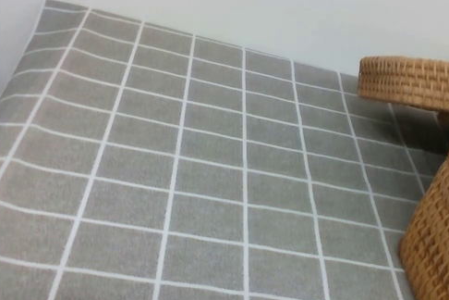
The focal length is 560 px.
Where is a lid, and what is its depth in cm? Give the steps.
Location: (430, 80)
Edges: (434, 110), (442, 60)
Apparent span = √((442 - 434)² + (110 - 60)²) = 51 px
Physical span ≈ 4.6 cm
Depth = focal length × physical span / apparent span = 560 × 4.6 / 51 = 50.5 cm
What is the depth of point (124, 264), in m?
0.38
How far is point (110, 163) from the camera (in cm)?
45.9
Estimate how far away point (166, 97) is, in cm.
56.5
